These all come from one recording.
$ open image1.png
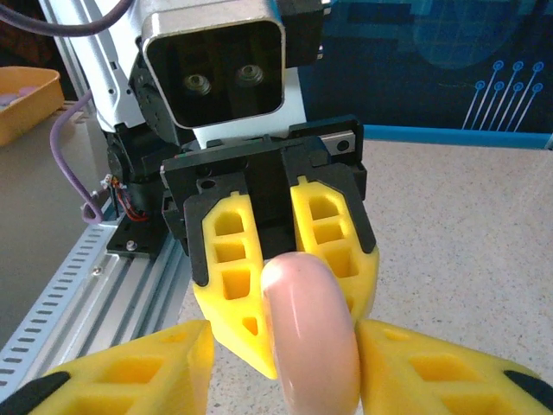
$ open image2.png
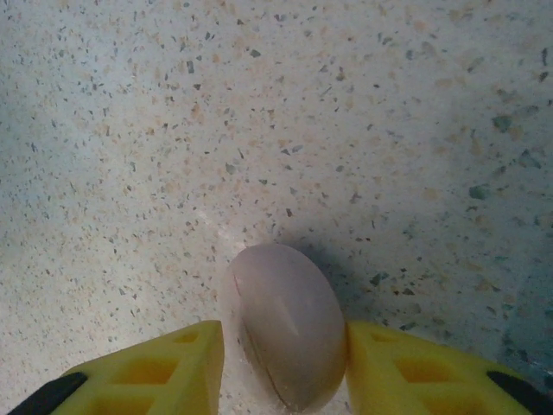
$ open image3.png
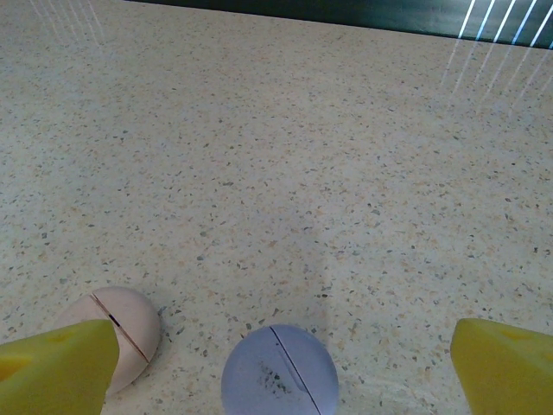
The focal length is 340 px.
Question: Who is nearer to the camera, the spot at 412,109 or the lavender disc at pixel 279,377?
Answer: the lavender disc at pixel 279,377

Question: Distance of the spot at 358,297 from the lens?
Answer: approx. 182mm

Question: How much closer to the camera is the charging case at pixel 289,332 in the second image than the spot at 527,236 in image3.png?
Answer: 127mm

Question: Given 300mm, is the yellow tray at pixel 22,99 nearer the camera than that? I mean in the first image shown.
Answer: no

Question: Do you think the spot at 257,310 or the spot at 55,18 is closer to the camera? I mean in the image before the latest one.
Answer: the spot at 257,310

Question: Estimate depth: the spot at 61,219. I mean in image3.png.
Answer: approx. 219mm

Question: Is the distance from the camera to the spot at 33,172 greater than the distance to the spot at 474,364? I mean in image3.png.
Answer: yes

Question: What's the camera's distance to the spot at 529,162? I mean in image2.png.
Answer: approx. 79mm

